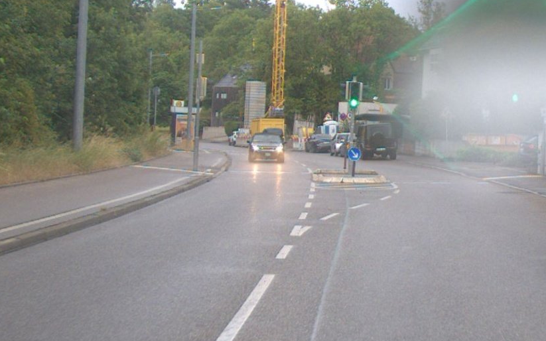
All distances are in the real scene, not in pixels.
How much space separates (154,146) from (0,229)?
32263 millimetres

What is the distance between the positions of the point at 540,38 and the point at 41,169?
51.1 meters

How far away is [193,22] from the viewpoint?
6951cm

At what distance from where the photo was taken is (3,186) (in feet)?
76.2

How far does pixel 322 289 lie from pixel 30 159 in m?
17.3

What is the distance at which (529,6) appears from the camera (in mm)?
69189

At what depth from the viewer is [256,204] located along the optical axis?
2284 cm

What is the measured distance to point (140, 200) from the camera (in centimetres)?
2212

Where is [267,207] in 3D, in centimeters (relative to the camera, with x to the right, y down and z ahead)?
(-10, 71, 2179)

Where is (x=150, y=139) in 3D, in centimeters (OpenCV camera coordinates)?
(-526, -130, 4742)

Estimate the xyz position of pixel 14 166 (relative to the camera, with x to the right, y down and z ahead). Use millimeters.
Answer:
(-5810, -90, 25129)

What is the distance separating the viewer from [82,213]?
59.8 feet

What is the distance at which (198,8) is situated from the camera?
6959 centimetres

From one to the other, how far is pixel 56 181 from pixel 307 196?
5.98 meters

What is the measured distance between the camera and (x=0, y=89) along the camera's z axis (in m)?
29.6

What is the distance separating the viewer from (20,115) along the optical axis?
31074 millimetres
